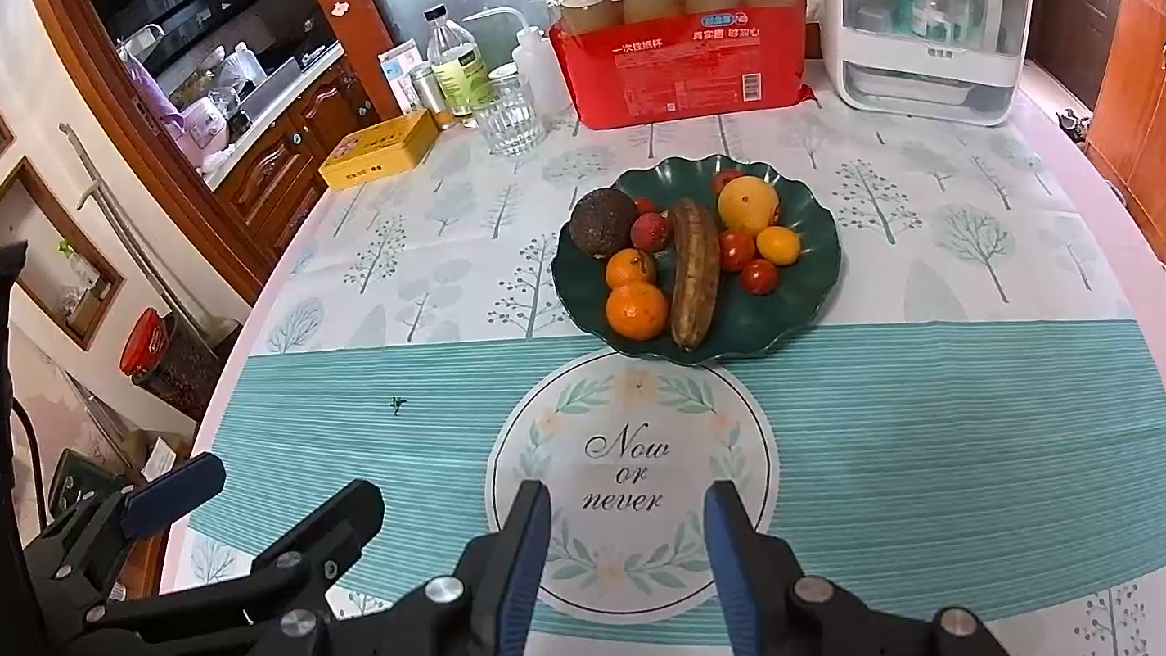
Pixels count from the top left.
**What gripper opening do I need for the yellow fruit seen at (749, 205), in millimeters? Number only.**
52

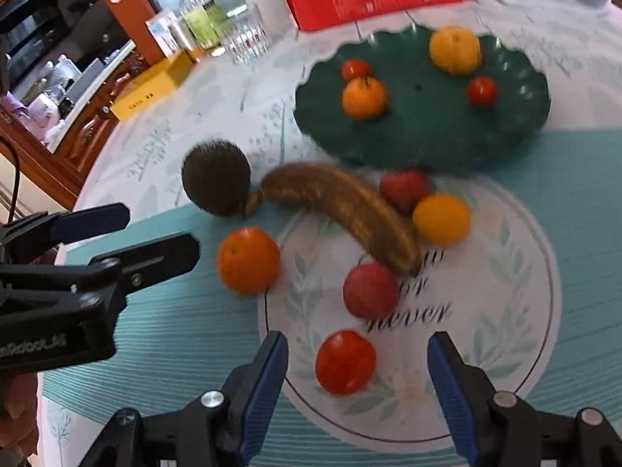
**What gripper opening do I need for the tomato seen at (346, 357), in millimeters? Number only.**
32

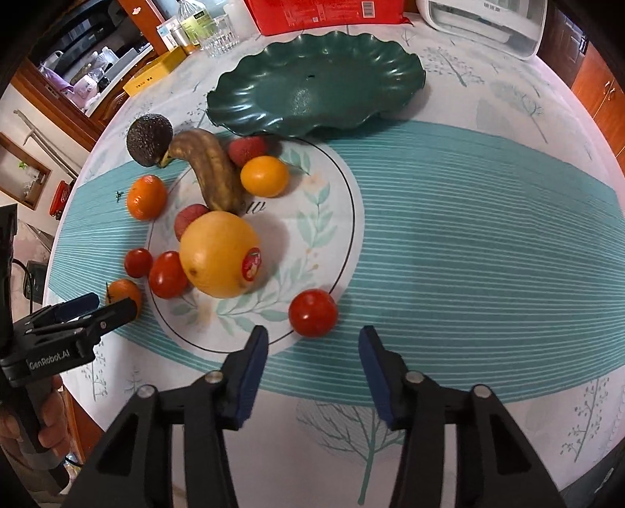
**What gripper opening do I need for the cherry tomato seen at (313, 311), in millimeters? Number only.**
27

